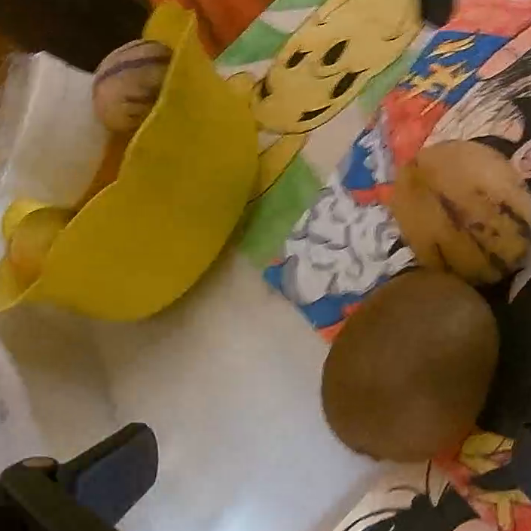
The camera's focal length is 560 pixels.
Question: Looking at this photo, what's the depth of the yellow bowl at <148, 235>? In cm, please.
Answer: 26.6 centimeters

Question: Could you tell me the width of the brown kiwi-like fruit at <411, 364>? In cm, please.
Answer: 5.0 centimeters

